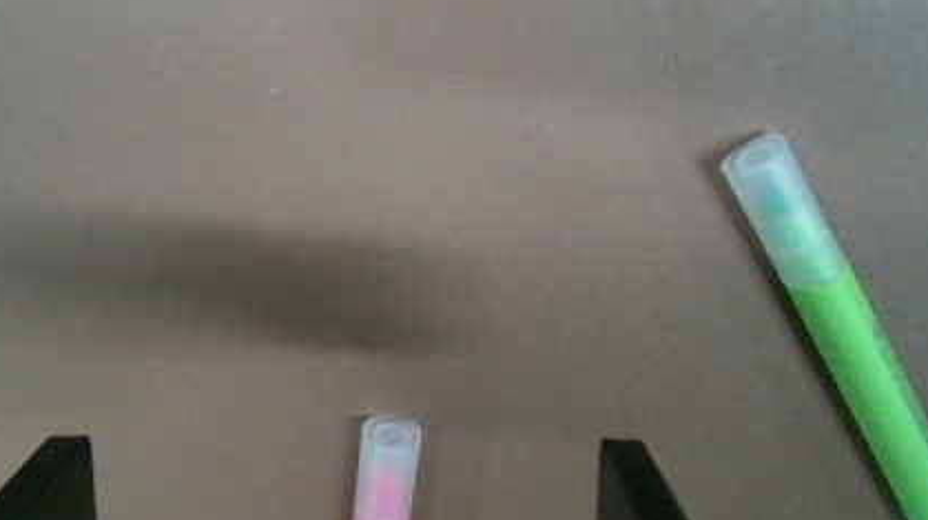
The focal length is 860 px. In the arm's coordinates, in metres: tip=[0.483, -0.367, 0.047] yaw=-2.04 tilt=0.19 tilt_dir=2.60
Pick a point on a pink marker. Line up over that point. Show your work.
Pink marker: at (386, 437)
Where the gripper would land: (362, 351)
Gap right in the picture ~ 0.006 m
Gap up in the picture ~ -0.023 m
Picture right, in the arm's axes = (cos(yaw), sin(yaw)) = (cos(-2.04), sin(-2.04)) = (-0.452, -0.892)
Picture up, in the arm's axes = (-sin(yaw), cos(yaw)) = (0.892, -0.452)
Move = gap right * picture right + gap up * picture up = 0.006 * (-0.452, -0.892) + (-0.023) * (0.892, -0.452) = (-0.023, 0.005) m
New position = tip + move = (0.483, -0.367) + (-0.023, 0.005) = (0.460, -0.362) m
Length of the move = sqrt((-0.023)**2 + 0.005**2) = 0.024 m
Lined up already (within 0.02 m)? 0.024 >= 0.02, so no
